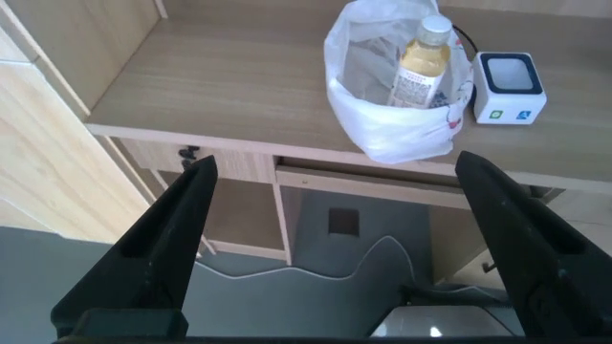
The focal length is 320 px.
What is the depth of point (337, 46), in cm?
49.7
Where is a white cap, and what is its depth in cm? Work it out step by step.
Position in the image: (436, 25)
Opposite edges: (420, 25), (450, 35)
Apparent size = sqrt((450 - 420)^2 + (35 - 25)^2) = 32 px
Real size ≈ 3.8 cm
Distance = focal length * real size / apparent size = 320 * 3.8 / 32 = 38.0 cm
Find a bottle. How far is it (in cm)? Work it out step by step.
Position in the image: (424, 61)
Opposite edges: (401, 56), (445, 70)
Apparent size = sqrt((445 - 401)^2 + (70 - 56)^2) = 46 px
Real size ≈ 5.9 cm
Distance = focal length * real size / apparent size = 320 * 5.9 / 46 = 41.0 cm
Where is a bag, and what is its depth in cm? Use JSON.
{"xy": [400, 135], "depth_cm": 41.8}
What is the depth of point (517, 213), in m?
0.10
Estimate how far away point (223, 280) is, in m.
1.08
